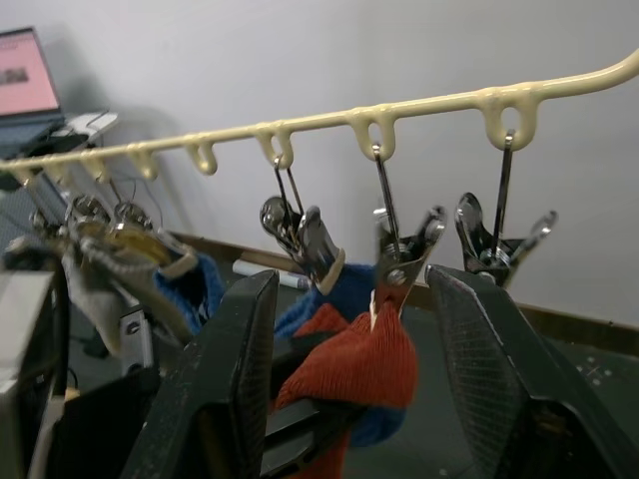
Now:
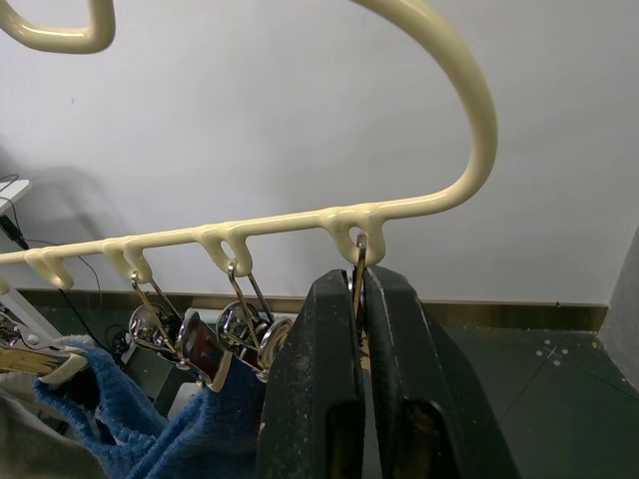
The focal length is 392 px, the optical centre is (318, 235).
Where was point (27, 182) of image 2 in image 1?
[115, 116]
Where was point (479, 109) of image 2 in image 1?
moved
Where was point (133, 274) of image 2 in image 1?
moved
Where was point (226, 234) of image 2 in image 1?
moved
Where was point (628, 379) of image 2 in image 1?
out of view
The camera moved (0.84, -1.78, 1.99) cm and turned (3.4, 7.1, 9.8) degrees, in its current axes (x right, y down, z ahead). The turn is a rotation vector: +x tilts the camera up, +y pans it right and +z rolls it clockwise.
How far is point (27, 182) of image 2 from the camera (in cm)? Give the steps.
Match in image 1: (115, 116)
Lens distortion: small
Corrected for the turn = (115, 116) rotated by (-3.4, -7.1, -9.8) degrees = (35, 175)
Disparity in x = 35 - 27 = 8 px, too small to triangulate
Estimated depth ≈ 91.5 cm
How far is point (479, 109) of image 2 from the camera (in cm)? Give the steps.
Match in image 1: it moved, so can't triangulate
Estimated depth ≈ 8.0 cm
